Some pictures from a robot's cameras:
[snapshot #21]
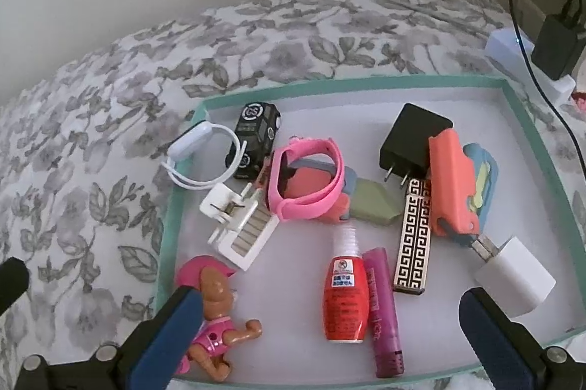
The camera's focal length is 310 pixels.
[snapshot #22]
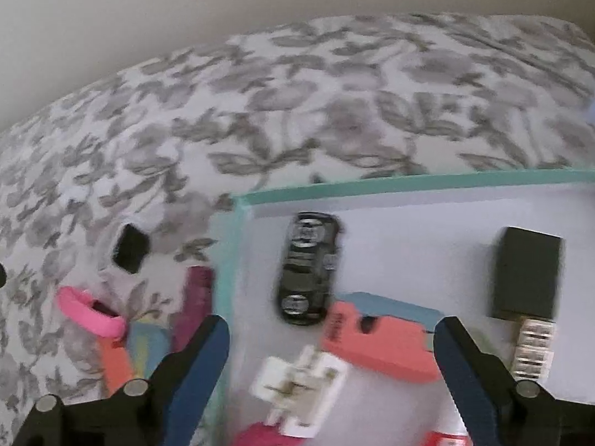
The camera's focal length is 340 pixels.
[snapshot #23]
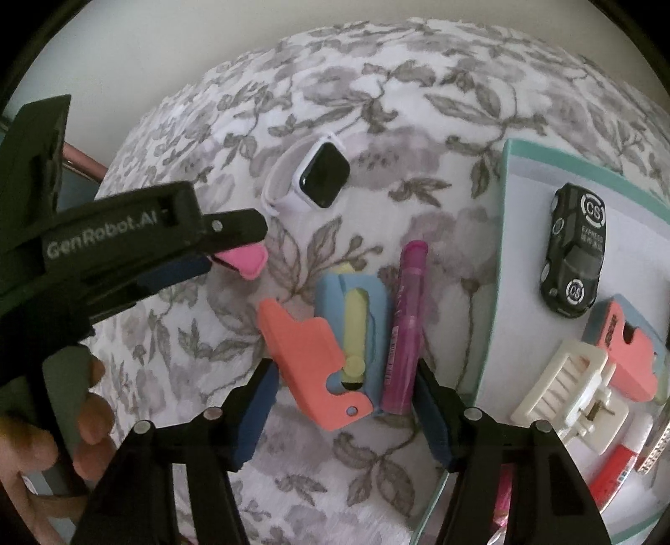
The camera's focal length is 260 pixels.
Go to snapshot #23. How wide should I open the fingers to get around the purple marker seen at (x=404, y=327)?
13 millimeters
